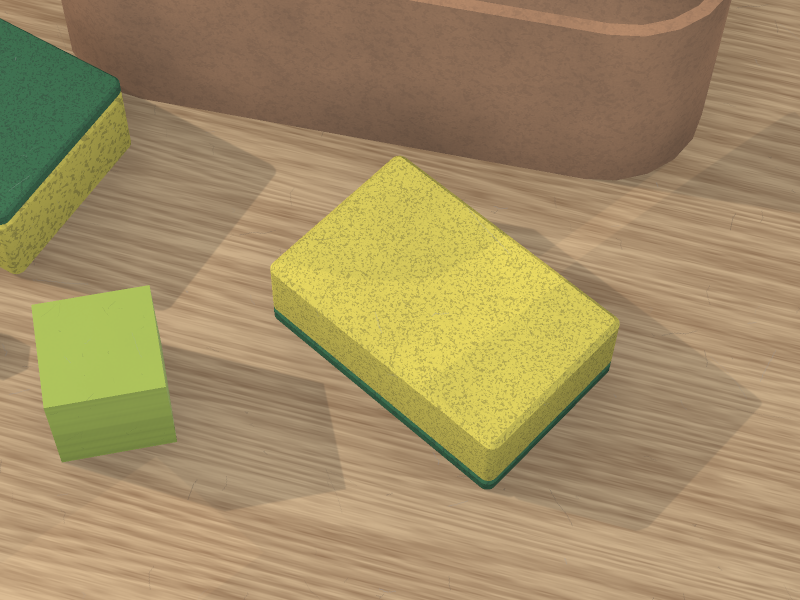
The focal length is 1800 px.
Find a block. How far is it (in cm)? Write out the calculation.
Position in the image: (103, 373)
Opposite edges: (88, 295), (115, 452)
Span in the image = √((115 - 88)² + (452 - 295)²) = 159 px
Actual span ≈ 5.6 cm
Distance from the camera = focal length · actual span / span in the image = 1800 · 5.6 / 159 = 63.4 cm
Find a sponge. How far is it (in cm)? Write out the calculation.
Position in the image: (443, 320)
Opposite edges: (325, 218), (564, 415)
Span in the image = √((564 - 325)² + (415 - 218)²) = 310 px
Actual span ≈ 10.9 cm
Distance from the camera = focal length · actual span / span in the image = 1800 · 10.9 / 310 = 63.3 cm
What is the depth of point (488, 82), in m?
0.654
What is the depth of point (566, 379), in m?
0.609
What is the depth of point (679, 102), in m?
0.662
